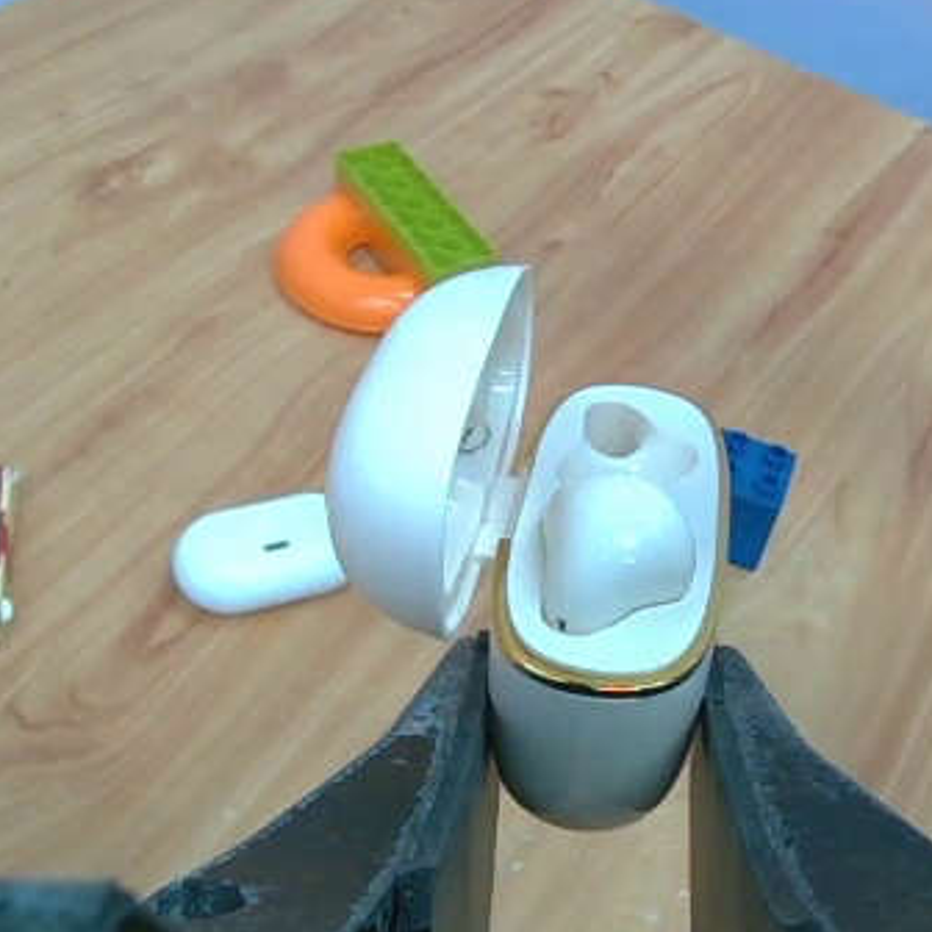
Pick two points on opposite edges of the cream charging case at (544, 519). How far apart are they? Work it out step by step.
Physical span: about 4.9 cm
Endpoints: (394, 323), (695, 718)
Apparent span = sqrt((695 - 394)^2 + (718 - 323)^2) = 497 px
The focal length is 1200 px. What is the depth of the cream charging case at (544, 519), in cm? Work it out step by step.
Depth = focal length * physical span / apparent span = 1200 * 4.9 / 497 = 11.8 cm
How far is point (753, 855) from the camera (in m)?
0.086
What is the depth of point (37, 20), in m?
0.640
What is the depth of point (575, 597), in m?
0.112
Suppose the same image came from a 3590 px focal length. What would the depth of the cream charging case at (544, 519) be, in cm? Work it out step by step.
Depth = focal length * physical span / apparent span = 3590 * 4.9 / 497 = 35.4 cm
